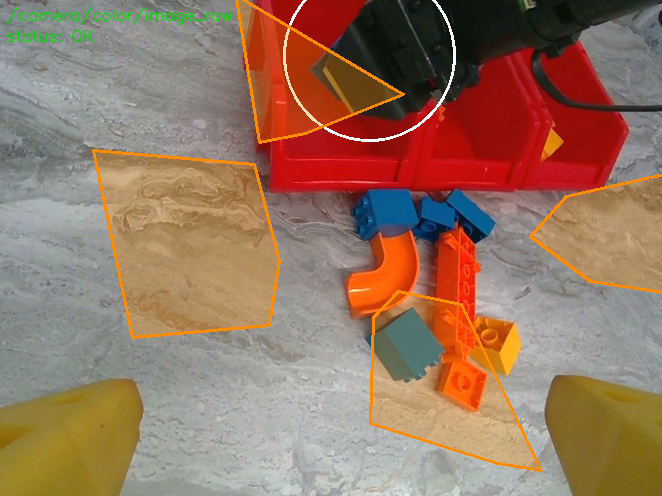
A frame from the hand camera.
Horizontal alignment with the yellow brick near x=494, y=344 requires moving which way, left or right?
right
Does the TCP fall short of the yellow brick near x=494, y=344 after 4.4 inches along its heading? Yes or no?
yes
